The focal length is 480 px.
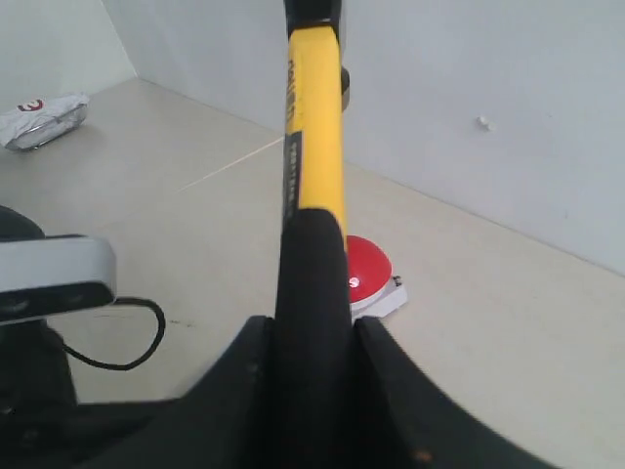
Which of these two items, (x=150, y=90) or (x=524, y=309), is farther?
(x=150, y=90)

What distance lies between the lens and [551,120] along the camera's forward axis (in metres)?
0.43

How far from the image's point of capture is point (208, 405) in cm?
7.7

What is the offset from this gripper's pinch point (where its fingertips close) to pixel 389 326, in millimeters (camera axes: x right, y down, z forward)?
(75, 75, 353)

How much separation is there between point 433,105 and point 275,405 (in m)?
0.51

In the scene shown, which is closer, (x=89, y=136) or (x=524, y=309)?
(x=524, y=309)

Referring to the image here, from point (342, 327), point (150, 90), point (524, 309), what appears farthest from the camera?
point (150, 90)

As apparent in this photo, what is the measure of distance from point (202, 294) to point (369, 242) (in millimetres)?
241

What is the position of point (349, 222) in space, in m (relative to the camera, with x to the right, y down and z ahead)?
(0.052, 0.009, 0.652)

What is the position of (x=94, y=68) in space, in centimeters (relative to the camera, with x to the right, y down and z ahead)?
(-82.6, -55.9, 185.1)

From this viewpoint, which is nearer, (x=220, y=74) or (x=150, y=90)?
(x=220, y=74)

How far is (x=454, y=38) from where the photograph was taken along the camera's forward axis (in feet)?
1.56

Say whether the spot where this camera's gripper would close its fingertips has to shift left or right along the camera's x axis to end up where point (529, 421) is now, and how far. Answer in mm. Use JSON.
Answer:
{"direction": "right", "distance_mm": 160}

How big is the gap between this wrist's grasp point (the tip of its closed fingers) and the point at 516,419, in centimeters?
31.0

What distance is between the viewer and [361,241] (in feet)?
1.58

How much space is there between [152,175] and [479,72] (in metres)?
0.72

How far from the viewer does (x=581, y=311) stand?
429mm

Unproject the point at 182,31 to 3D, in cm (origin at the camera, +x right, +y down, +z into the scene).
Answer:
(-32.2, -45.9, 121.0)

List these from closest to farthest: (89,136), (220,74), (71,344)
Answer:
(71,344)
(220,74)
(89,136)

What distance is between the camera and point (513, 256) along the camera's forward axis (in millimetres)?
509

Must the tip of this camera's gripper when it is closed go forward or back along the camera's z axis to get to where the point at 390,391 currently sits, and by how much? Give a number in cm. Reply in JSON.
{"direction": "back", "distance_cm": 3.8}

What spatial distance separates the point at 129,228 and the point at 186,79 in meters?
0.69

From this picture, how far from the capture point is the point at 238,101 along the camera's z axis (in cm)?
110.9

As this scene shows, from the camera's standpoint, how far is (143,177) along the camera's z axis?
1.01 meters

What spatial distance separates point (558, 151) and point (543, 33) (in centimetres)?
10.6

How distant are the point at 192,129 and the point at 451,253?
0.82m

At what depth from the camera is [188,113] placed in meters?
1.30
